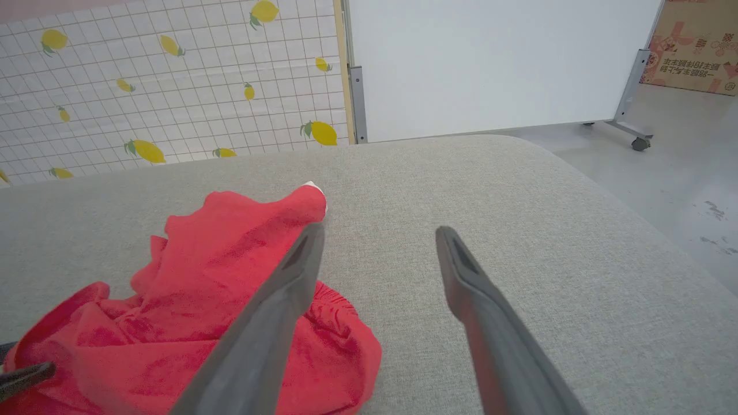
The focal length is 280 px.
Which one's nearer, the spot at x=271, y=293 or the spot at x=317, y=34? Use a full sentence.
Comparing how far the spot at x=271, y=293 and the spot at x=317, y=34 are from the camera, the nearer is the spot at x=271, y=293.
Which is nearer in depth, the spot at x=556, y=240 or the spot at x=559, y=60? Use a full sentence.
Between the spot at x=556, y=240 and the spot at x=559, y=60, the one closer to the camera is the spot at x=556, y=240.
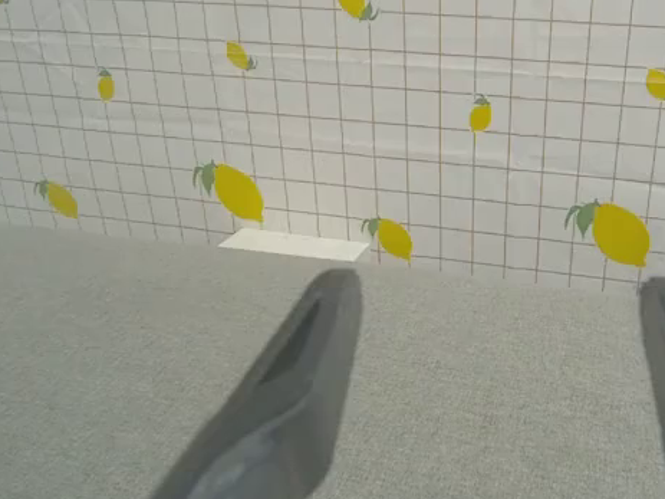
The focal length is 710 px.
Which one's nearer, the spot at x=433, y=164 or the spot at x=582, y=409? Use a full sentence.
Comparing how far the spot at x=433, y=164 and the spot at x=582, y=409 are from the camera, the nearer is the spot at x=582, y=409.
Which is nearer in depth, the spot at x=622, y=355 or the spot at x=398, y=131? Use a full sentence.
Between the spot at x=622, y=355 and the spot at x=398, y=131, the one closer to the camera is the spot at x=622, y=355.
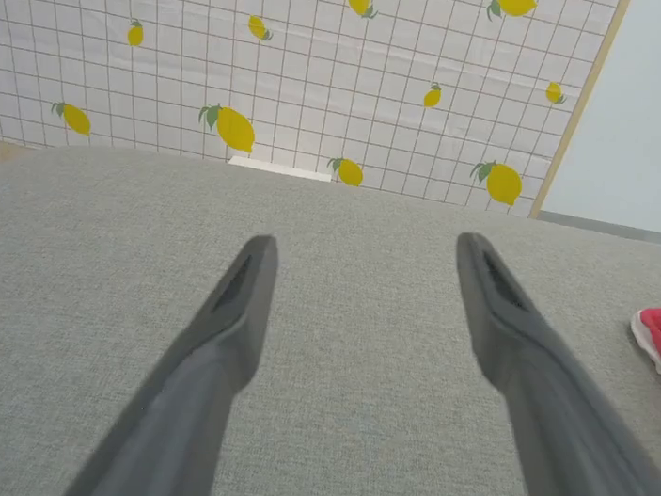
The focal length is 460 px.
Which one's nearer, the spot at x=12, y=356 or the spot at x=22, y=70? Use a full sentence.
Comparing how far the spot at x=12, y=356 and the spot at x=22, y=70 are from the camera, the nearer is the spot at x=12, y=356.
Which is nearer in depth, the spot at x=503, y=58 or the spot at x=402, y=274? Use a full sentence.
Between the spot at x=503, y=58 and the spot at x=402, y=274, the one closer to the camera is the spot at x=402, y=274.
